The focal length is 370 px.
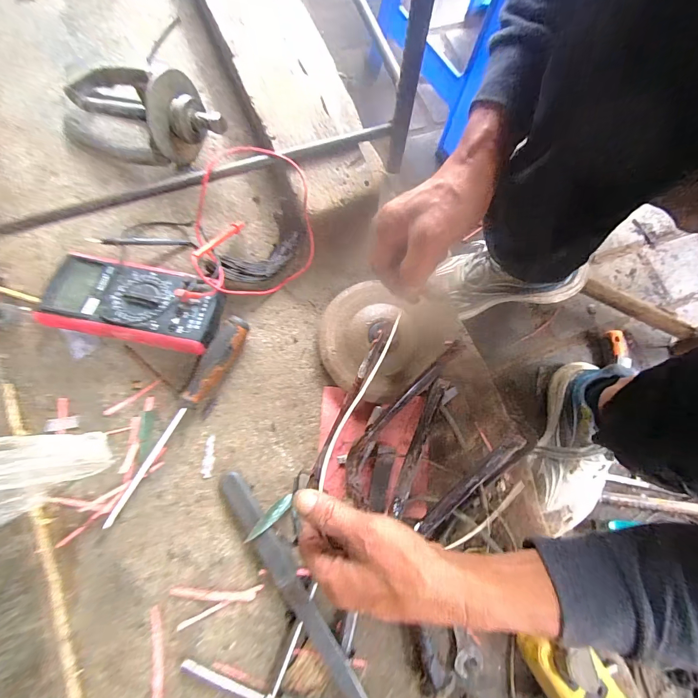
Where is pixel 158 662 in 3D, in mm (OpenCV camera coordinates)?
(-184, 302, 355)

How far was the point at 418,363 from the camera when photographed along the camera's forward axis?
16.91 inches

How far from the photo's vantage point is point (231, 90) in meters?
0.52

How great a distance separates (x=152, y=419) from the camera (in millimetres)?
408

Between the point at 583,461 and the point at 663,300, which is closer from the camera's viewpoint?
the point at 583,461

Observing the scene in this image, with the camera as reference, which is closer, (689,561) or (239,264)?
(689,561)

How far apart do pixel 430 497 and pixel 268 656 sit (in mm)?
220

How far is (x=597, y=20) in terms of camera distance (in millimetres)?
207

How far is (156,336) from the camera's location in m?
0.39

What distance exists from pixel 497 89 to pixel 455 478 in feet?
1.20

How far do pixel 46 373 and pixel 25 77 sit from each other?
17.70 inches

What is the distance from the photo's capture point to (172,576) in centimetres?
37.1

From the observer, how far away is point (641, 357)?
2.163 ft

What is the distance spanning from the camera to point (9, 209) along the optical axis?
18.60 inches

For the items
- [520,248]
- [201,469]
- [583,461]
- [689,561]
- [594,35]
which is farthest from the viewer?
[583,461]

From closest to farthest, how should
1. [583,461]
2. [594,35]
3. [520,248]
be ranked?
1. [594,35]
2. [520,248]
3. [583,461]

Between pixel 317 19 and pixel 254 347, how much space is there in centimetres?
89.3

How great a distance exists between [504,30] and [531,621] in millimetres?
433

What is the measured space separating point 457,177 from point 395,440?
26.8cm

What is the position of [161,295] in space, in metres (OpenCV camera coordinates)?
(-0.208, -0.059, 0.407)

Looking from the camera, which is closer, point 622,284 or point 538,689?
point 538,689

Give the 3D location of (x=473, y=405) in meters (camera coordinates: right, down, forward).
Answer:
(0.145, 0.066, 0.430)

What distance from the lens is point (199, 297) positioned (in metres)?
0.41
